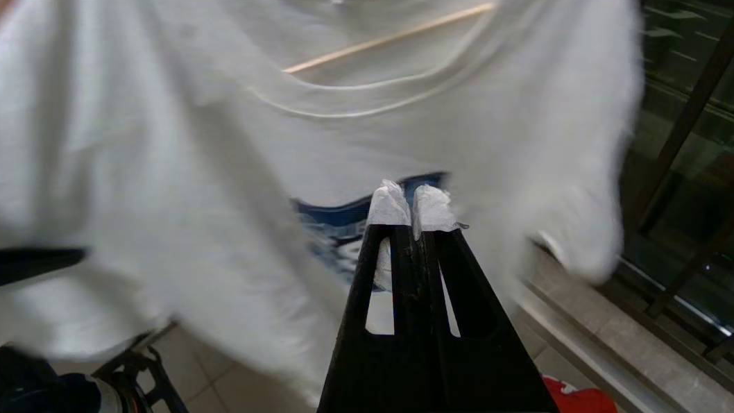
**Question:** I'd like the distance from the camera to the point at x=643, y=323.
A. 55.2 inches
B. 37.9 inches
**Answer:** B. 37.9 inches

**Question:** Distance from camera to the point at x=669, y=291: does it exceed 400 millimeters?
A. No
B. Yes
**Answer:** B. Yes

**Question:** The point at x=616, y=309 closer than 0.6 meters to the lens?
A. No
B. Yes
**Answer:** A. No

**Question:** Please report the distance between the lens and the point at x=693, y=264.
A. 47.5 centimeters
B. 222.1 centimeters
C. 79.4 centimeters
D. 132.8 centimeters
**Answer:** C. 79.4 centimeters

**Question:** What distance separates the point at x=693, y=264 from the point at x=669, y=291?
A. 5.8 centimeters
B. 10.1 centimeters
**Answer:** B. 10.1 centimeters

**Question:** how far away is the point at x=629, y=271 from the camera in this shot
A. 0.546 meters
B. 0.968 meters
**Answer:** B. 0.968 meters

